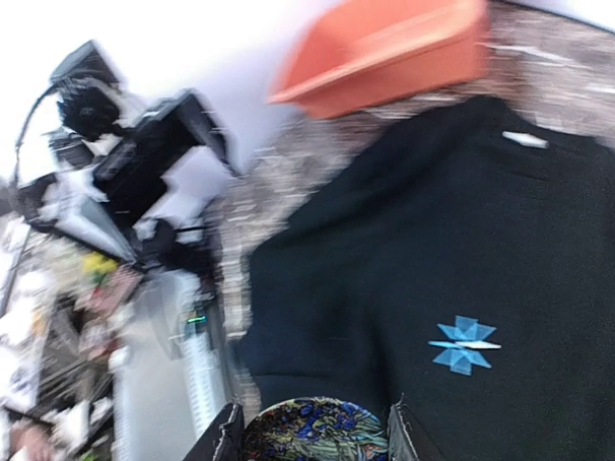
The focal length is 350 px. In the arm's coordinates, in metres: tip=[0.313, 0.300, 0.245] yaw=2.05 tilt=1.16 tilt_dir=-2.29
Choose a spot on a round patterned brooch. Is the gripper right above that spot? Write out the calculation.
Round patterned brooch: pixel (317, 439)
Going straight down, the gripper lands at: (316, 420)
Gap right in the image ≈ 0.002 m
Gap up in the image ≈ -0.005 m
Image right, in the arm's axes = (cos(yaw), sin(yaw)) = (cos(2.05), sin(2.05)) = (-0.461, 0.887)
Image up, in the arm's axes = (-sin(yaw), cos(yaw)) = (-0.887, -0.461)
Move = gap right · image right + gap up · image up = 0.002 · (-0.461, 0.887) + (-0.005) · (-0.887, -0.461) = (0.004, 0.004) m
Goal = tip + move = (0.313, 0.300) + (0.004, 0.004) = (0.317, 0.304) m
Length of the move = √(0.004² + 0.004²) = 0.006 m
Lined up (within 0.02 m)? 0.006 < 0.02, so yes
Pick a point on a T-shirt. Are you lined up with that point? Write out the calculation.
T-shirt: pixel (426, 244)
Going straight down, the gripper lands at: (316, 420)
Gap right in the image ≈ -0.035 m, ignoring height (the point only appears right of the landing spot because of the viewpoint)
Gap up in the image ≈ 0.192 m
Image right, in the arm's axes = (cos(yaw), sin(yaw)) = (cos(2.05), sin(2.05)) = (-0.461, 0.887)
Image up, in the arm's axes = (-sin(yaw), cos(yaw)) = (-0.887, -0.461)
Move = gap right · image right + gap up · image up = -0.035 · (-0.461, 0.887) + 0.192 · (-0.887, -0.461) = (-0.154, -0.120) m
Goal = tip + move = (0.313, 0.300) + (-0.154, -0.120) = (0.159, 0.180) m
Length of the move = √((-0.154)² + (-0.120)²) = 0.195 m
Lined up (within 0.02 m)? 0.195 ≥ 0.02, so no
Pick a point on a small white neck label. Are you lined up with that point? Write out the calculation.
Small white neck label: pixel (525, 140)
Going straight down, the gripper lands at: (316, 420)
Gap right in the image ≈ 0.110 m
Gap up in the image ≈ 0.264 m
Image right, in the arm's axes = (cos(yaw), sin(yaw)) = (cos(2.05), sin(2.05)) = (-0.461, 0.887)
Image up, in the arm's axes = (-sin(yaw), cos(yaw)) = (-0.887, -0.461)
Move = gap right · image right + gap up · image up = 0.110 · (-0.461, 0.887) + 0.264 · (-0.887, -0.461) = (-0.285, -0.024) m
Goal = tip + move = (0.313, 0.300) + (-0.285, -0.024) = (0.028, 0.276) m
Length of the move = √((-0.285)² + (-0.024)²) = 0.286 m
Lined up (within 0.02 m)? 0.286 ≥ 0.02, so no
